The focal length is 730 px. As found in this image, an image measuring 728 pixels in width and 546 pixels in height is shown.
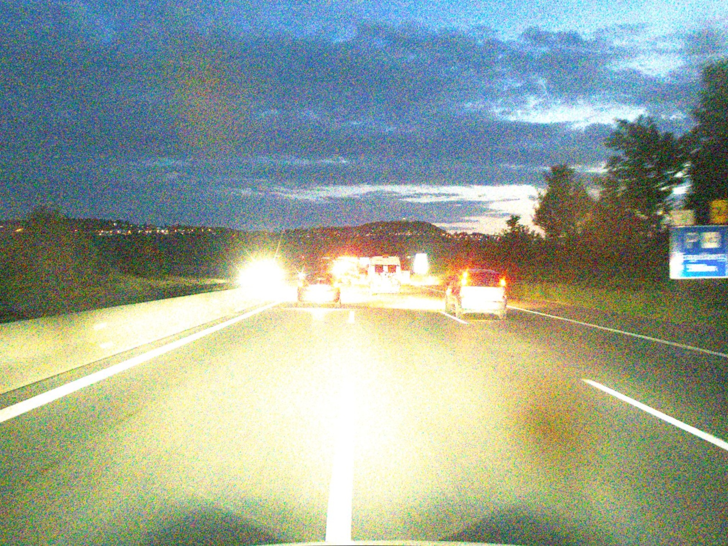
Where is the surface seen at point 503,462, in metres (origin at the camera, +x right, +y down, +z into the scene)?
(1.14, 1.47, 5.98)

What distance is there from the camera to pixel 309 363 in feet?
39.6

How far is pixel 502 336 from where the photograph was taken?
1774cm

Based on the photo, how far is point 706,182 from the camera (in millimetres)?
33785

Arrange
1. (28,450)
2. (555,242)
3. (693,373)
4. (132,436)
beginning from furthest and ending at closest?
(555,242) → (693,373) → (132,436) → (28,450)

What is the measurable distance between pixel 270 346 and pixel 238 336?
7.31 ft

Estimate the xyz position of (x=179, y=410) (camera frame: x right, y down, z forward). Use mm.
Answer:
(-1981, 1409, 7891)

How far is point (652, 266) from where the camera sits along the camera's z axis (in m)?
39.6

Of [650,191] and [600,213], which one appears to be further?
[600,213]

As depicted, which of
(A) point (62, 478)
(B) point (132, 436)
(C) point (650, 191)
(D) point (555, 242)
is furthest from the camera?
(D) point (555, 242)

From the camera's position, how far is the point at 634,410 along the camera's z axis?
27.6ft

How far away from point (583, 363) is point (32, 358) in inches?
341

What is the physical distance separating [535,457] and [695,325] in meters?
18.7

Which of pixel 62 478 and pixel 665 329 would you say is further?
pixel 665 329

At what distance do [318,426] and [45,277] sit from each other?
66.1 meters

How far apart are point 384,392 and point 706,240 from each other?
78.6 ft

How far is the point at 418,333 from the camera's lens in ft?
60.4

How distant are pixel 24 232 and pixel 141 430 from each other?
68790mm

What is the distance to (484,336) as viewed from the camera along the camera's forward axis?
17799 mm

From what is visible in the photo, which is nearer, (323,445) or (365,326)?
(323,445)

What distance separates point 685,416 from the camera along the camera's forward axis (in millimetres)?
7990

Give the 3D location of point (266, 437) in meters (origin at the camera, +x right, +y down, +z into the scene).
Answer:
(-0.90, 1.44, 6.74)

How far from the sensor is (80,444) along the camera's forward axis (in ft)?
20.9
